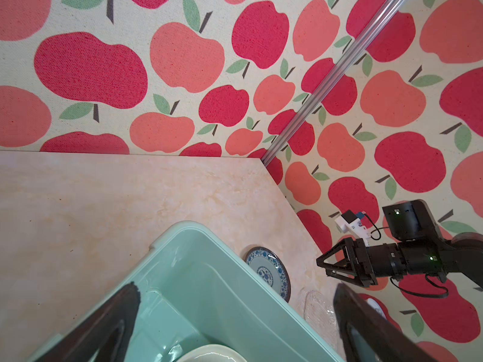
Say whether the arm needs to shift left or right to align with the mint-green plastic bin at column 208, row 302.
left

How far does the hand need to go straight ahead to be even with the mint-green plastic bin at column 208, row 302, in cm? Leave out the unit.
15.4

